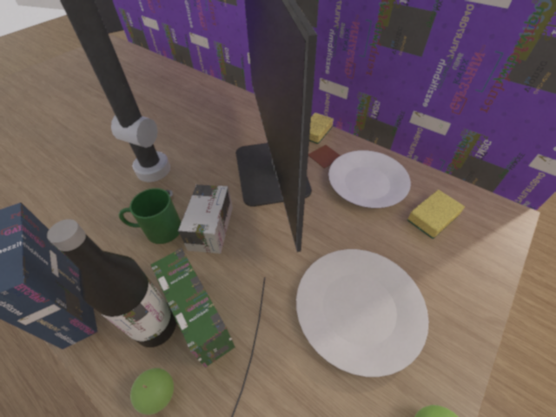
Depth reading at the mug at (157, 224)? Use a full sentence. The range from the camera to the mug at (157, 224) is 62.0cm.
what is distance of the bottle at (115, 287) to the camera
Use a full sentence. Seen from the camera, the bottle at (115, 287) lies at a depth of 38.8cm.
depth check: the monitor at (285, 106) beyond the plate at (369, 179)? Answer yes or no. No
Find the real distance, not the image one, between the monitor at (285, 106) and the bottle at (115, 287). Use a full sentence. From the monitor at (285, 106) to the bottle at (115, 287) it is 32.8cm.
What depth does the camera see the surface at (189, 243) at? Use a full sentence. The scene depth at the surface at (189, 243) is 63.4cm.
